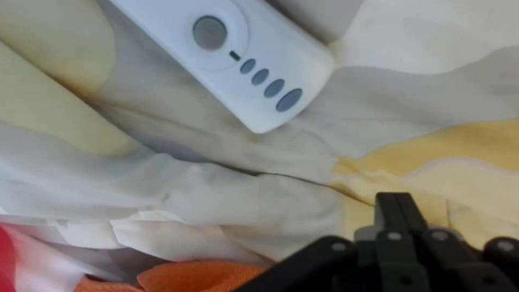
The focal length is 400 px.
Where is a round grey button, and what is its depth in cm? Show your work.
Location: (209, 33)
Endpoints: (200, 46), (218, 19)
Size in the image = √((218 − 200)² + (46 − 19)²) = 32 px
True size ≈ 1.5 cm
Distance = focal length × true size / size in the image = 400 × 1.5 / 32 = 18.8 cm
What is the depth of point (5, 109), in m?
0.167
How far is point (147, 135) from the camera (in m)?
0.223
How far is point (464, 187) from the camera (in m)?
0.262
